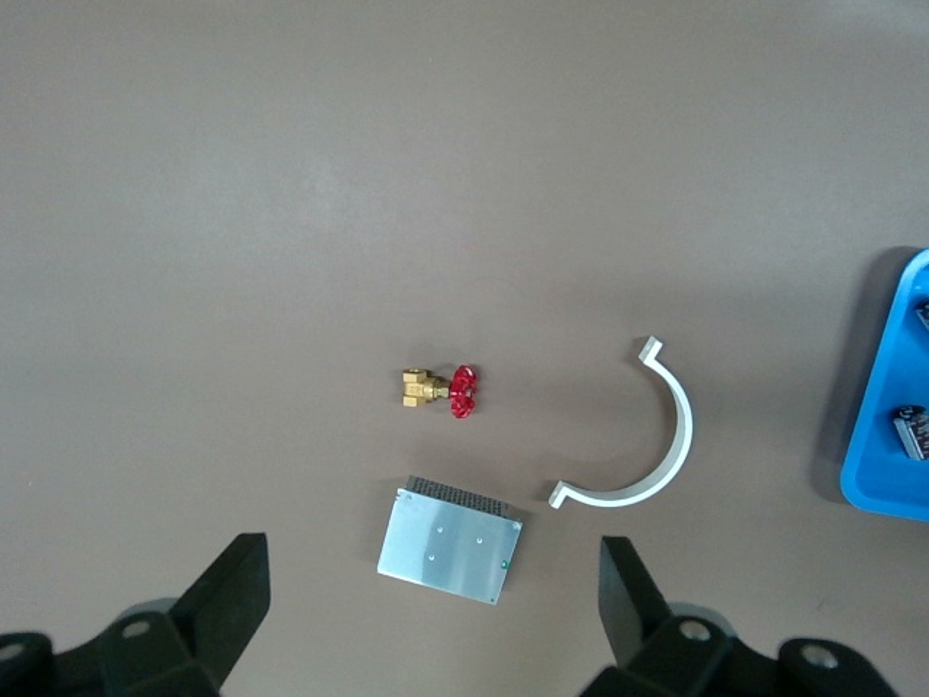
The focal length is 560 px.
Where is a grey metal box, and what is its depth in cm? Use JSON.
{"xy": [450, 540], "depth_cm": 57.0}
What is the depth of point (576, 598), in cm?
61.4
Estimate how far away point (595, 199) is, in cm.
53.9
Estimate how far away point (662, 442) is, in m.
0.579
